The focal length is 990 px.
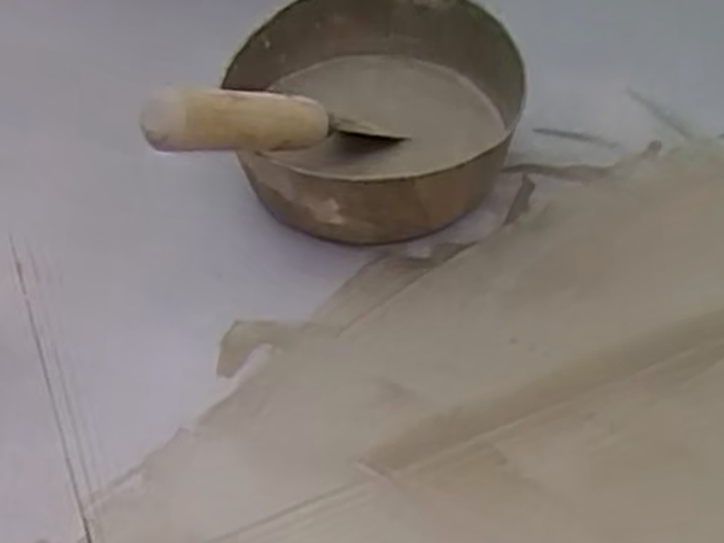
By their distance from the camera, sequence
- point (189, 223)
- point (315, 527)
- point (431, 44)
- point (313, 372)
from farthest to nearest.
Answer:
point (431, 44), point (189, 223), point (313, 372), point (315, 527)

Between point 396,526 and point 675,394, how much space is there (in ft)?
0.538

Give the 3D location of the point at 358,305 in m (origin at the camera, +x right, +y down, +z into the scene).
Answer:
(-0.002, 0.019, 0.562)

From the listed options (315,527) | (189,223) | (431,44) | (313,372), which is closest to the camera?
(315,527)

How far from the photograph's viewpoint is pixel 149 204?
0.633 meters

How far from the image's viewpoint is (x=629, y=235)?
0.594 metres

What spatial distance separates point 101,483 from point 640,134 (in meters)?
0.423

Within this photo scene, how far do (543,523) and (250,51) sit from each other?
0.384 meters

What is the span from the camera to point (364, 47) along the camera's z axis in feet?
2.243

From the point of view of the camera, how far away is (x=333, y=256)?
0.587 m

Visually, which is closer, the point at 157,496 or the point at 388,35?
the point at 157,496

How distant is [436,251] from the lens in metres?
0.588

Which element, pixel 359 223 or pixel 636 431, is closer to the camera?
pixel 636 431

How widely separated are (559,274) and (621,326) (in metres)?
0.052

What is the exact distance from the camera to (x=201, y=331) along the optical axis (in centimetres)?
56.4

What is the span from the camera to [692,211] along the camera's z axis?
609mm

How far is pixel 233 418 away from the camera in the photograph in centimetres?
50.8

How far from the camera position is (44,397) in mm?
514

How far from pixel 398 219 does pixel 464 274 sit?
5.0cm

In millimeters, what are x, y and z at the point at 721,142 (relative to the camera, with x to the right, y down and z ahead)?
(243, -87, 669)

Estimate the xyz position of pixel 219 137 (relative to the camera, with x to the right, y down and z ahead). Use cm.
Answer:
(-7.4, -6.9, 51.1)

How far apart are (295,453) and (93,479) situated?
99 millimetres

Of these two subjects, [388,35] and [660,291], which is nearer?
[660,291]
